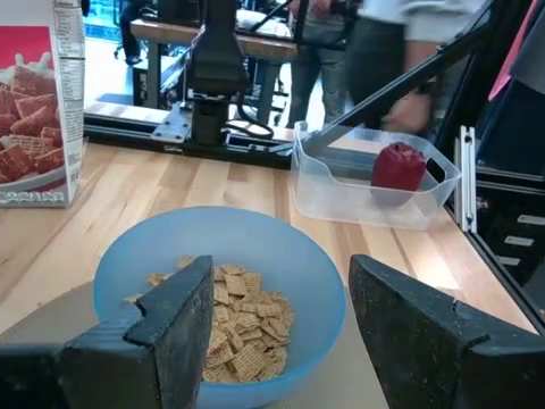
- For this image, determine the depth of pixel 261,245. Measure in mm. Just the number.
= 332
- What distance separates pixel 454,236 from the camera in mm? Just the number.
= 488
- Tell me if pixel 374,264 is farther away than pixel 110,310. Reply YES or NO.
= NO.
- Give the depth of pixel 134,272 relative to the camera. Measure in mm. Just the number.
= 285
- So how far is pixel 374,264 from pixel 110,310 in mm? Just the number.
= 199
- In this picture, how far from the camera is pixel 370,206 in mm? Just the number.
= 461
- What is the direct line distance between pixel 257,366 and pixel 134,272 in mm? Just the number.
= 120
